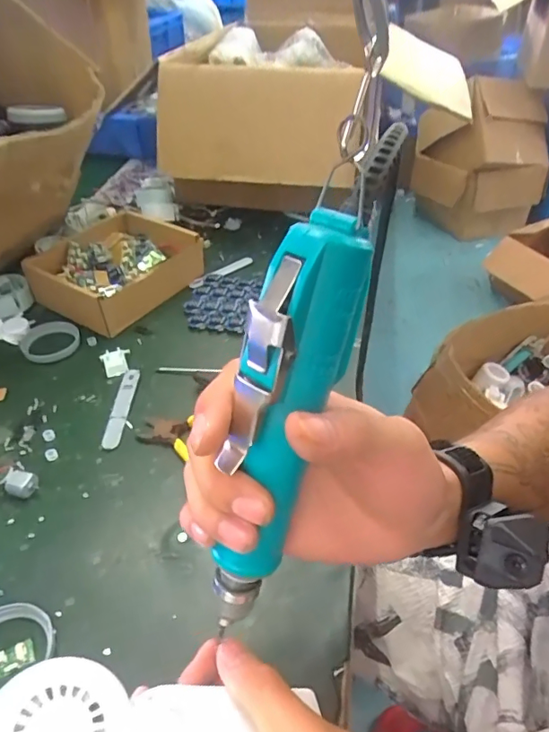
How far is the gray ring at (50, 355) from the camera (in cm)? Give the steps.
Edges: (20, 349), (80, 335)
True size ≈ 6.8 cm
Size in pixels = √((80 - 20)² + (349 - 335)²) = 62 px
Focal length ≈ 510 px
Distance = focal length × true size / size in pixels = 510 × 6.8 / 62 = 55.9 cm
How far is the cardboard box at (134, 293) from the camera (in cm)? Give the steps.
Edges: (46, 308), (192, 231)
True size ≈ 20.5 cm
Size in pixels = √((192 - 46)² + (308 - 231)²) = 165 px
Distance = focal length × true size / size in pixels = 510 × 20.5 / 165 = 63.4 cm
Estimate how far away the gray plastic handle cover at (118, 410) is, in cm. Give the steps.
Edges: (134, 369), (107, 450)
True size ≈ 8.1 cm
Size in pixels = √((134 - 107)² + (450 - 369)²) = 85 px
Distance = focal length × true size / size in pixels = 510 × 8.1 / 85 = 48.6 cm
